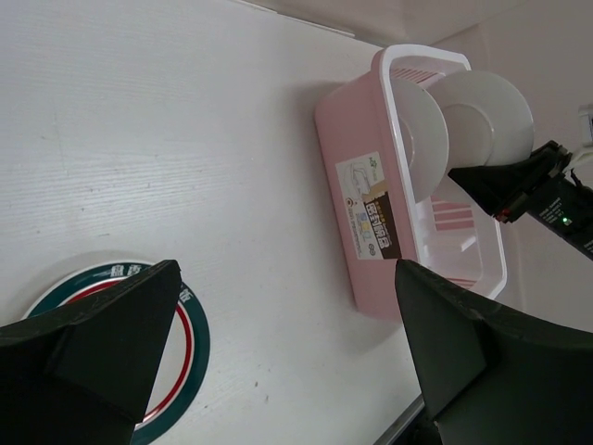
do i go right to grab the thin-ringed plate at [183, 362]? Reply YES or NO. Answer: NO.
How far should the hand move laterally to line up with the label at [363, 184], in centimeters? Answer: Right 9.8 centimeters.
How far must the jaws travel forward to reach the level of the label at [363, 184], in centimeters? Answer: 28.8 centimeters.
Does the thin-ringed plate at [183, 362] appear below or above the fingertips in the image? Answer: Below.
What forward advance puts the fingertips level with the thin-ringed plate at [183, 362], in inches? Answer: 1.9 inches.
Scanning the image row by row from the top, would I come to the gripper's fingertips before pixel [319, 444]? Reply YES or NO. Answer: YES.
